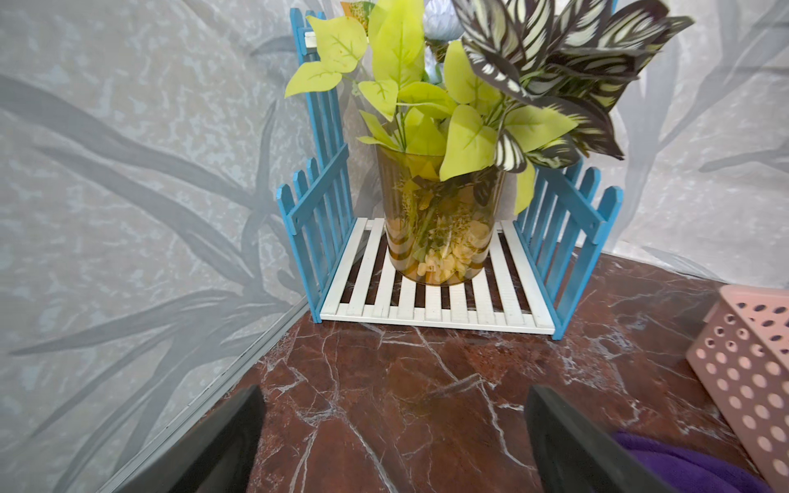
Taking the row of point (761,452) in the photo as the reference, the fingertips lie above it.
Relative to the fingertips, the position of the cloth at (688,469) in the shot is lower.
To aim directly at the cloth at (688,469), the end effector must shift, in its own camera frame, down.
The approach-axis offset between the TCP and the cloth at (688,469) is 4.2 cm.
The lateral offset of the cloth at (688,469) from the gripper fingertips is 20.6 cm to the right.
